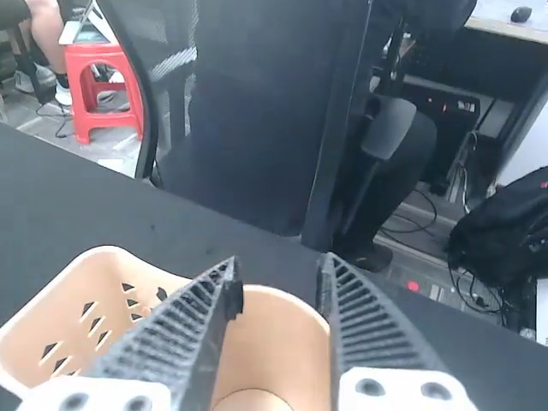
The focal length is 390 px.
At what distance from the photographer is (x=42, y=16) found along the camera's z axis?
1.412 meters

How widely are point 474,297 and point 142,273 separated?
1.138 metres

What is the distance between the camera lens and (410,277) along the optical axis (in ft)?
3.810

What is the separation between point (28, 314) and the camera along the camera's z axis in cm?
19.3

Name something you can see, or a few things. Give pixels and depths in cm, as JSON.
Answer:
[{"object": "dark office chair", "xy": [256, 112], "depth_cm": 62.6}, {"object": "basket", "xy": [77, 321], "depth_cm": 22.6}]

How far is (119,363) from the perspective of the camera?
0.280 feet

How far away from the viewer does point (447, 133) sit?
1.264m

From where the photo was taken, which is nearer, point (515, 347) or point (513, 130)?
point (515, 347)

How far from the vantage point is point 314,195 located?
68.3cm

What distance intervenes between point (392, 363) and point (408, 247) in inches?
48.64

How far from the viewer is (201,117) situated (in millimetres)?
691

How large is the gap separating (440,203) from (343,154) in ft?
2.993

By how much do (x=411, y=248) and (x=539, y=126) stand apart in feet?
1.680

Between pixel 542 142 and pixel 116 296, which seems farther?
pixel 542 142

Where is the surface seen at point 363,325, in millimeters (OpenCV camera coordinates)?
(23, 31, 96)

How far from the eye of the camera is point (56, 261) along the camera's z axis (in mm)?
376

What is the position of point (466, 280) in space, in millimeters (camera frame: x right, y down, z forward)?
(589, 238, 1168)

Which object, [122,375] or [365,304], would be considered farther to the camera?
[365,304]
